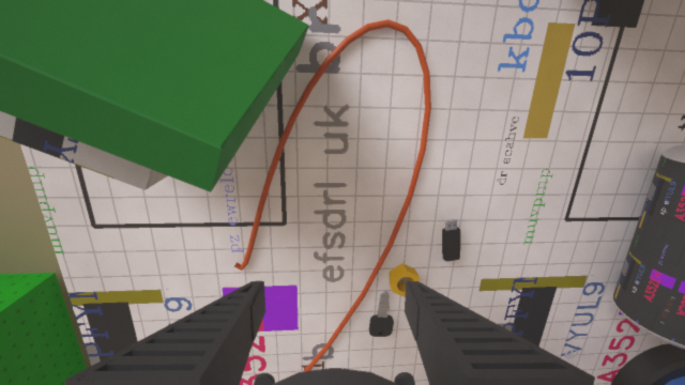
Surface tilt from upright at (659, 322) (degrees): 24
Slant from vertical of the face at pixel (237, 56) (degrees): 25
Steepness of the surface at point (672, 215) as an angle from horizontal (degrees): 88
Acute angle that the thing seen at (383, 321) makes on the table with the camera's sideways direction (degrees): 85
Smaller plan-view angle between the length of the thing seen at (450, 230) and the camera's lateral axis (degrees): 83
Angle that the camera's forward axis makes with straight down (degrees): 20
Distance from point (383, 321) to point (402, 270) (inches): 2
